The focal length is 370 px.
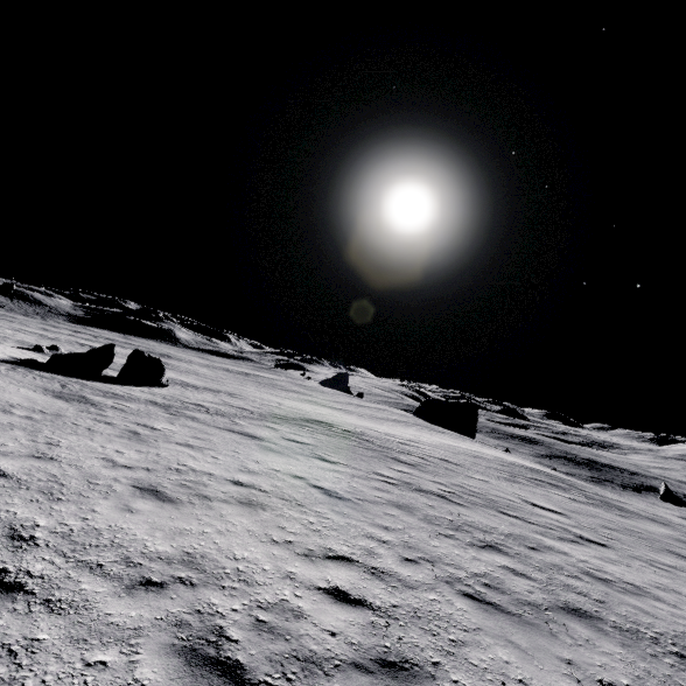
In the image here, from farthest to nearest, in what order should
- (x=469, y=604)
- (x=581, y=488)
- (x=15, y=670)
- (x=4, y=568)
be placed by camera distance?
(x=581, y=488) > (x=469, y=604) > (x=4, y=568) > (x=15, y=670)

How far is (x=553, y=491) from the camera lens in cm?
1881

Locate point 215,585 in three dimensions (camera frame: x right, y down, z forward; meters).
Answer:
(-1.51, 2.89, 4.48)

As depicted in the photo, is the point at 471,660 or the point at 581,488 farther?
the point at 581,488

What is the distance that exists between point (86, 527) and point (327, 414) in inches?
1088

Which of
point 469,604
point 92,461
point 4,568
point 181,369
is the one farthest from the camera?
point 181,369

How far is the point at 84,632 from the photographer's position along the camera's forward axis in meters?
3.37

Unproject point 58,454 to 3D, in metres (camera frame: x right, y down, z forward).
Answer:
(-5.58, 2.22, 7.48)

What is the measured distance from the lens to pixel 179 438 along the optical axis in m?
11.2

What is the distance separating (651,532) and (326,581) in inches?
684

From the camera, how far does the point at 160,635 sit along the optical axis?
3538 millimetres

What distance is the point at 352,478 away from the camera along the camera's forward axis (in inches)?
431

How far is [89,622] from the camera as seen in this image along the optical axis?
3.50m

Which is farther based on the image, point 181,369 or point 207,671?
point 181,369

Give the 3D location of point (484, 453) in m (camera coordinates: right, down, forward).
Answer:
(11.81, 9.28, 30.78)

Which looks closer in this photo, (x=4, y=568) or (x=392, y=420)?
(x=4, y=568)

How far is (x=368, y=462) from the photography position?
13.9 m

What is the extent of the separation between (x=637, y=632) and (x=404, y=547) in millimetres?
3795

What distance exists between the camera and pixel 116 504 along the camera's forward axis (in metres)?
5.92

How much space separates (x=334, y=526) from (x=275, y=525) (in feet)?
3.96

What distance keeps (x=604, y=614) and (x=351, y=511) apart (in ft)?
15.6

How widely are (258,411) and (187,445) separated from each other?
520 inches

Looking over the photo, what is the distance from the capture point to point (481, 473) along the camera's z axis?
1844cm
